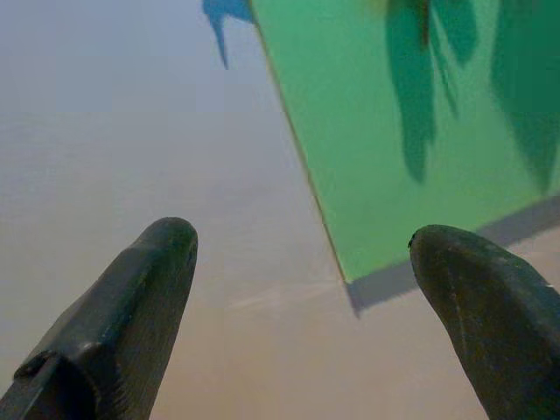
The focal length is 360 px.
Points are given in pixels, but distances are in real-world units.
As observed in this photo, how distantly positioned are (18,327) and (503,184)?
0.416 m

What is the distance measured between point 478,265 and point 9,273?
30.9cm

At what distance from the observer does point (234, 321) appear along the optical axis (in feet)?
1.078

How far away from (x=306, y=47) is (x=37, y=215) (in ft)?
0.701

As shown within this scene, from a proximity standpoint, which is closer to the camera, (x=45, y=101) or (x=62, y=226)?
(x=45, y=101)

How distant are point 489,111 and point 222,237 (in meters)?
0.222

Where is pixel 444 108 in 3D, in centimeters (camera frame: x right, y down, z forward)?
(11.4, -7.5, 24.9)

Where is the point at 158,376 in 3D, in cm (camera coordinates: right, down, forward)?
(-2.7, 3.6, 7.7)

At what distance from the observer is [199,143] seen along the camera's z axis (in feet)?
0.785

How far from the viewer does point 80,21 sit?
0.191 m

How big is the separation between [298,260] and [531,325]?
0.249m

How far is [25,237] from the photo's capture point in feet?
0.817

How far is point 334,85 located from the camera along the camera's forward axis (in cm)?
22.9

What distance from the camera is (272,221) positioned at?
0.282 metres

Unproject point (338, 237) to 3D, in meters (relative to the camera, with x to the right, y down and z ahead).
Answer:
(0.046, 0.020, 0.294)

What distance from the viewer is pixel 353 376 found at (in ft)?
1.350

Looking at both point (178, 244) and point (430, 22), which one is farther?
point (430, 22)

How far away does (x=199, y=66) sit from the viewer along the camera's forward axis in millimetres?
214

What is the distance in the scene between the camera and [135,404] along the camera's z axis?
0.066m

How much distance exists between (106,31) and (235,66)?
7.4cm

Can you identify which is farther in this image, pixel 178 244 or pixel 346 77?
pixel 346 77

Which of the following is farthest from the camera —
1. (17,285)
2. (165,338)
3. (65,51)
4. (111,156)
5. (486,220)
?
(486,220)

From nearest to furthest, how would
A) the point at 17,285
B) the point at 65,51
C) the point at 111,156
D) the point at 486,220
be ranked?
the point at 65,51 < the point at 111,156 < the point at 17,285 < the point at 486,220
